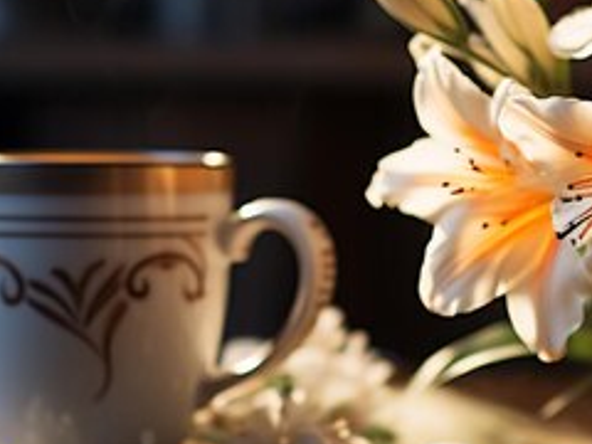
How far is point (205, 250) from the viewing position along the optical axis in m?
0.92

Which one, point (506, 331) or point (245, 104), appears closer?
point (506, 331)

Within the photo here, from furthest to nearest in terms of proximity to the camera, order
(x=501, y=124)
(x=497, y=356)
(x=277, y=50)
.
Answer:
(x=277, y=50) → (x=497, y=356) → (x=501, y=124)

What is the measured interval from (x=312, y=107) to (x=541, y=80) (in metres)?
1.59

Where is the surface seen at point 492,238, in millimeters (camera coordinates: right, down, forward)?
(78, 6, 805)

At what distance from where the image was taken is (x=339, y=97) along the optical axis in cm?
249

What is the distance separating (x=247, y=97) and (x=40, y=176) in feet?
5.31

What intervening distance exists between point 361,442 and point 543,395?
1.48ft

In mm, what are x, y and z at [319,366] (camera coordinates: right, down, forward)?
(12, 72, 1013)

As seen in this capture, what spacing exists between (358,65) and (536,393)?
1062 millimetres

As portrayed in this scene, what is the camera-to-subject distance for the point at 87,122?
2685mm

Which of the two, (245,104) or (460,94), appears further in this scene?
(245,104)

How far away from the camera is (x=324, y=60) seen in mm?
2339

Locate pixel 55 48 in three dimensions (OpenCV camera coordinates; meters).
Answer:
(-0.29, -0.21, 2.48)

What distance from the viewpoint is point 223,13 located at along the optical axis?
2444mm

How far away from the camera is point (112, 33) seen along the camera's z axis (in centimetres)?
251

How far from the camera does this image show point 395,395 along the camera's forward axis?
1.07m

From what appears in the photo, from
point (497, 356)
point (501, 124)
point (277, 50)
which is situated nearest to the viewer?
point (501, 124)

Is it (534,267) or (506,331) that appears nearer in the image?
(534,267)

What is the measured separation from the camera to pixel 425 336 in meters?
2.52

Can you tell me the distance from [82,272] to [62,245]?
0.05ft

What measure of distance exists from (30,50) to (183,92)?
19 cm

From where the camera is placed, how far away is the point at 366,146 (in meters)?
2.53
